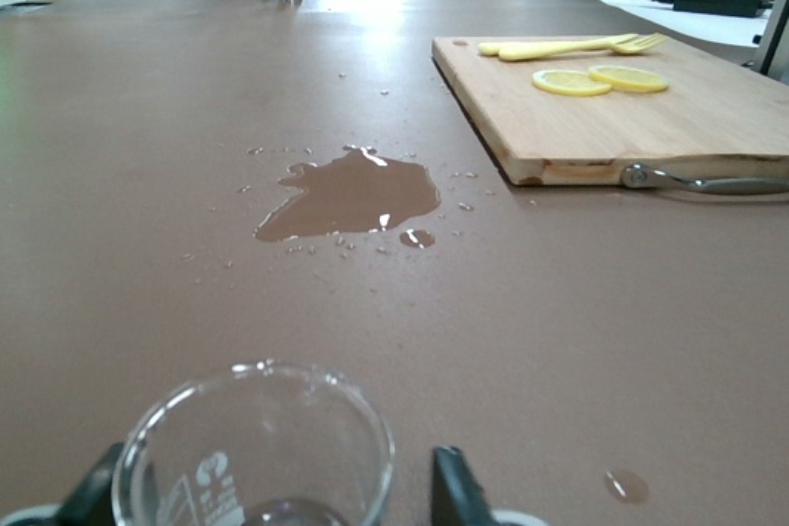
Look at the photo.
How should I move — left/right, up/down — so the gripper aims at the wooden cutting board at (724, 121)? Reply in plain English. You'd go 265mm right and 122mm up.
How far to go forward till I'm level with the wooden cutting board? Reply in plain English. Approximately 210mm.
